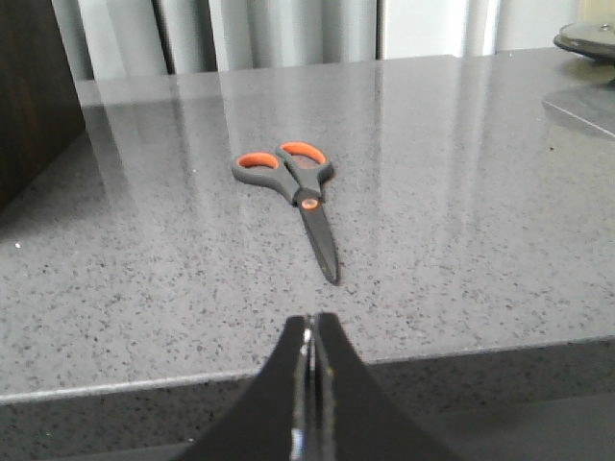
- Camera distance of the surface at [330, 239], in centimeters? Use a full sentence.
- The distance between the lens and the surface at [330, 239] is 28.3 cm.
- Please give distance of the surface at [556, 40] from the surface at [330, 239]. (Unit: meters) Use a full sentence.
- The vector from the surface at [556, 40] to the surface at [330, 239] has a length of 0.497 m.
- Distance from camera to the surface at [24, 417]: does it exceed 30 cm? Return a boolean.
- False
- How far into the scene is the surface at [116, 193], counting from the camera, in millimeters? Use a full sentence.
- The depth of the surface at [116, 193] is 371 mm.
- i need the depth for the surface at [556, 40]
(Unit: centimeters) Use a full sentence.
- The distance between the lens and the surface at [556, 40] is 59.9 cm.
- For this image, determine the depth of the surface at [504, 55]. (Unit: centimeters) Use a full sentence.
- Relative to the camera, the surface at [504, 55] sits at a depth of 75.3 cm.
